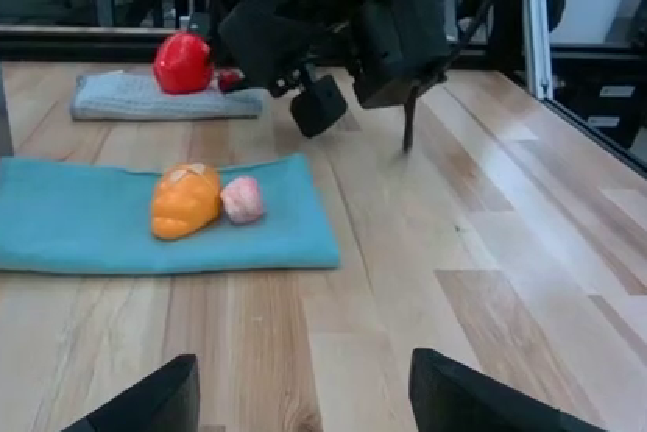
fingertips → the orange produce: 23.4 cm
